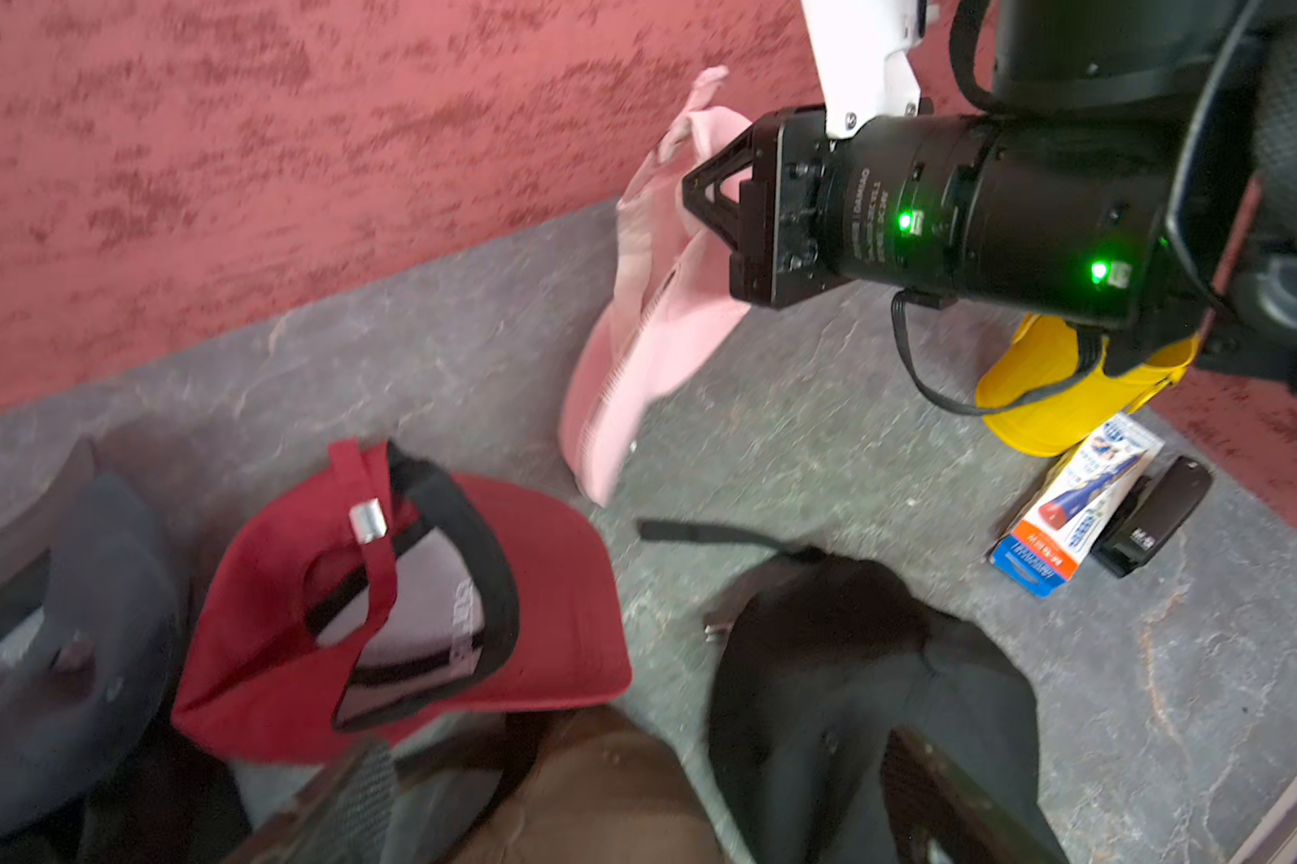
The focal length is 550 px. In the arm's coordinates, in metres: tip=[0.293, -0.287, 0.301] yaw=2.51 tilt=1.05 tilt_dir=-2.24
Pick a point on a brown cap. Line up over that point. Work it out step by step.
Brown cap: at (596, 854)
Where the gripper would land: (615, 801)
Error right in the image ~ -0.007 m
Error up in the image ~ -0.019 m
Image right, in the arm's axes = (cos(yaw), sin(yaw)) = (cos(2.51), sin(2.51)) = (-0.807, 0.590)
Image up, in the arm's axes = (-sin(yaw), cos(yaw)) = (-0.590, -0.807)
Move = error right * image right + error up * image up = -0.007 * (-0.807, 0.590) + (-0.019) * (-0.590, -0.807) = (0.017, 0.011) m
Goal = tip + move = (0.293, -0.287) + (0.017, 0.011) = (0.310, -0.276) m
Length of the move = sqrt(0.017**2 + 0.011**2) = 0.02025 m
Lined up before moving (within 0.02 m)? 0.02025 >= 0.02, so no
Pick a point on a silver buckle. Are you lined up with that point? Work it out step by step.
Silver buckle: at (369, 525)
Where the gripper would land: (615, 801)
Error right in the image ~ -0.159 m
Error up in the image ~ 0.143 m
Image right, in the arm's axes = (cos(yaw), sin(yaw)) = (cos(2.51), sin(2.51)) = (-0.807, 0.590)
Image up, in the arm's axes = (-sin(yaw), cos(yaw)) = (-0.590, -0.807)
Move = error right * image right + error up * image up = -0.159 * (-0.807, 0.590) + 0.143 * (-0.590, -0.807) = (0.044, -0.209) m
Goal = tip + move = (0.293, -0.287) + (0.044, -0.209) = (0.337, -0.496) m
Length of the move = sqrt(0.044**2 + (-0.209)**2) = 0.214 m
Lined up (within 0.02 m)? 0.214 >= 0.02, so no
